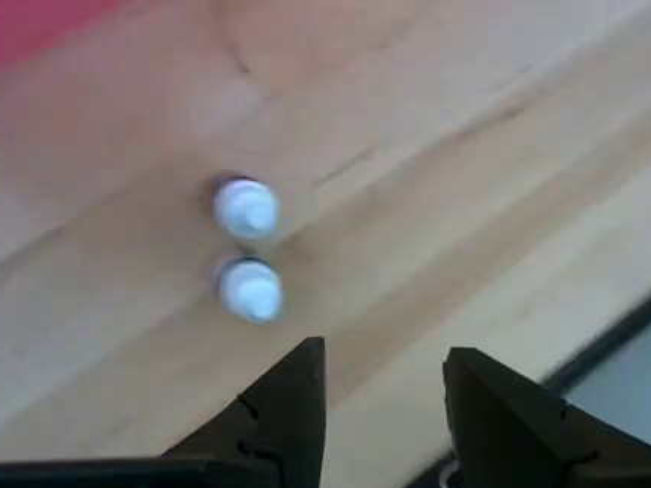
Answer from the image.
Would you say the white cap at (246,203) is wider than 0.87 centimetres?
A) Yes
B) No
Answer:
A)
